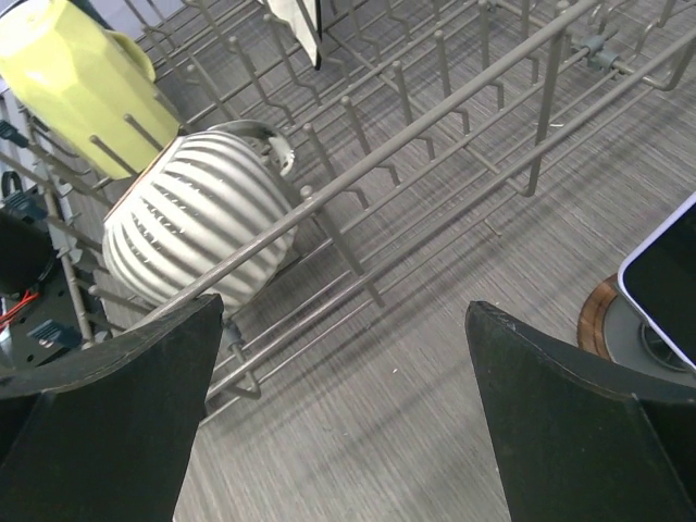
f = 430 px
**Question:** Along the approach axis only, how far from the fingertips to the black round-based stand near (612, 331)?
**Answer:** 0.045 metres

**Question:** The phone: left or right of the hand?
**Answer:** Right

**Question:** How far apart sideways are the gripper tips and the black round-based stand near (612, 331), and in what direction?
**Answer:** Right by 0.155 metres

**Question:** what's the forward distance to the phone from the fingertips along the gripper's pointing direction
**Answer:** 0.031 metres

